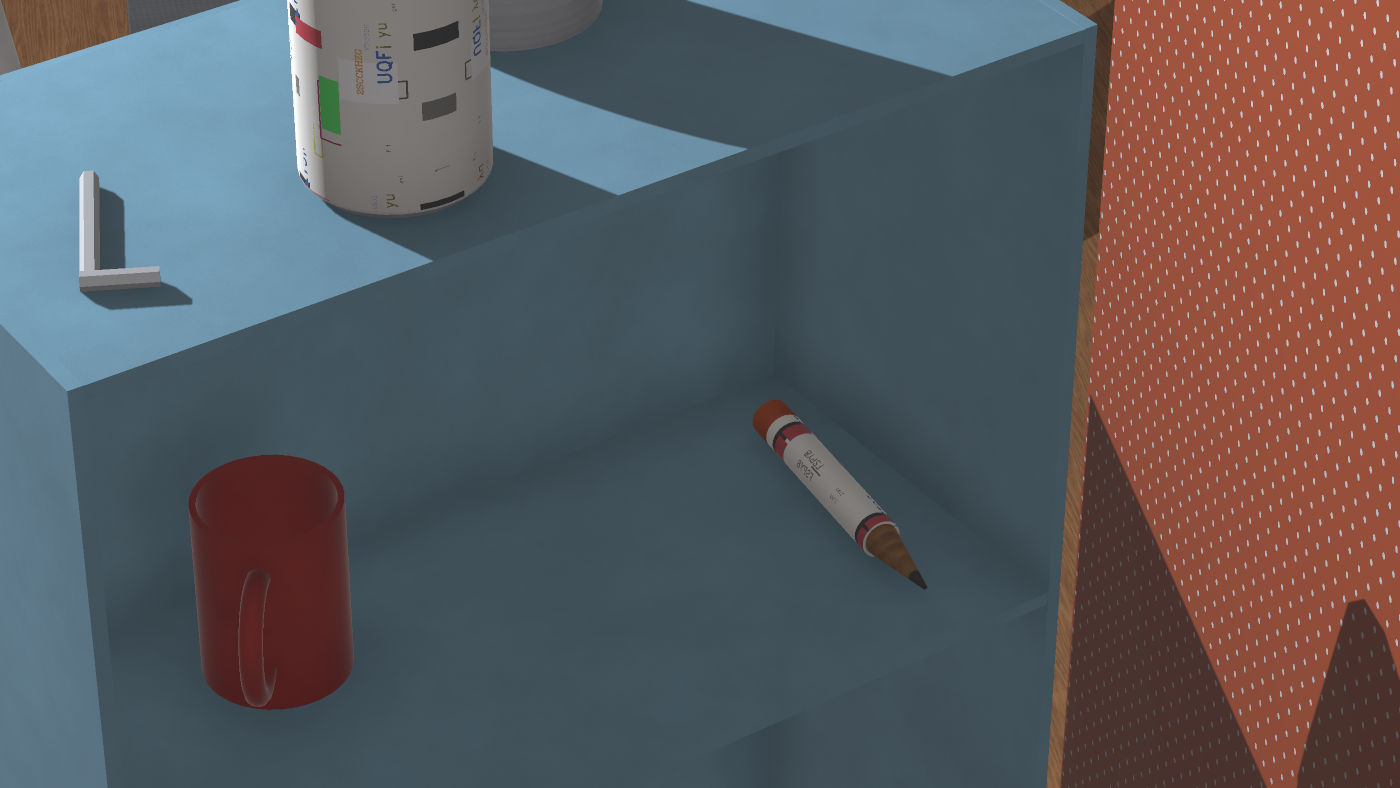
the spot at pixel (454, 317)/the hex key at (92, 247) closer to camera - The hex key at (92, 247).
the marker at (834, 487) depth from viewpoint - 6.0 ft.
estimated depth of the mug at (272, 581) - 5.6 ft.
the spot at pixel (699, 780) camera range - 6.7 ft.
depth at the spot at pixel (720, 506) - 6.1 ft.
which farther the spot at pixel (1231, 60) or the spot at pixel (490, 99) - The spot at pixel (1231, 60).
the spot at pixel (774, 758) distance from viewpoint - 6.8 ft.
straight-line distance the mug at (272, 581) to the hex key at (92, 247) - 0.8 ft.
